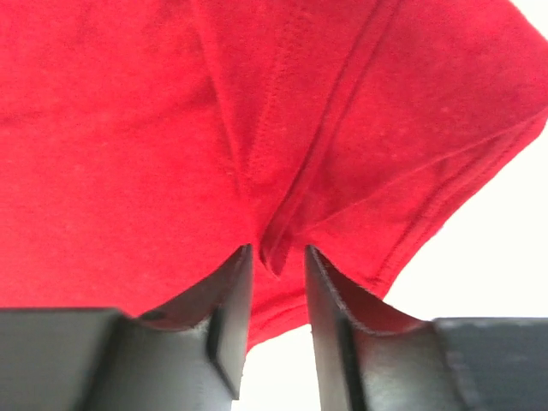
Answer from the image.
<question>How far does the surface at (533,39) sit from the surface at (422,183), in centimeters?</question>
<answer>7.0 centimeters</answer>
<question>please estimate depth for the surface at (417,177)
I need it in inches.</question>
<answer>6.5 inches</answer>
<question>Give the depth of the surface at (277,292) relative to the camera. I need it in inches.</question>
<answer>8.9 inches</answer>
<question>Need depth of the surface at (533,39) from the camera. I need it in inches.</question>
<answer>4.8 inches</answer>
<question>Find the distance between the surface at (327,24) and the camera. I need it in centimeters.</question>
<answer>12.0 centimeters</answer>
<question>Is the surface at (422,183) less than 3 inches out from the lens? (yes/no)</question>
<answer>No</answer>
